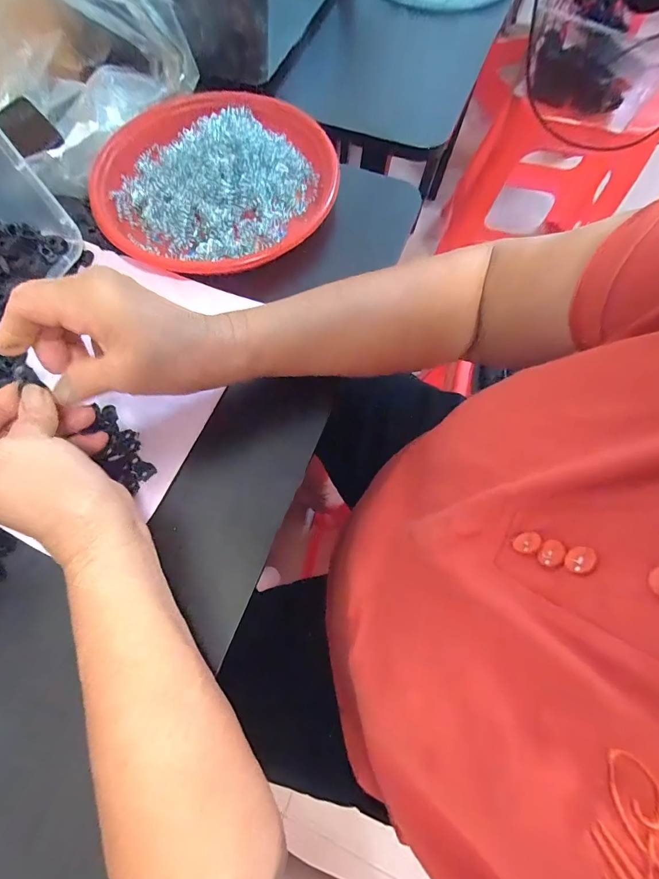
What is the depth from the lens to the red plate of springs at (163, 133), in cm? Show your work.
Edges: (88, 183), (340, 183)
True span across the view: about 24.7 cm
Span in pixels = 340 - 88 = 252 px
Focal length: about 380 px
Distance from the camera = focal length * true span / span in pixels = 380 * 24.7 / 252 = 37.2 cm
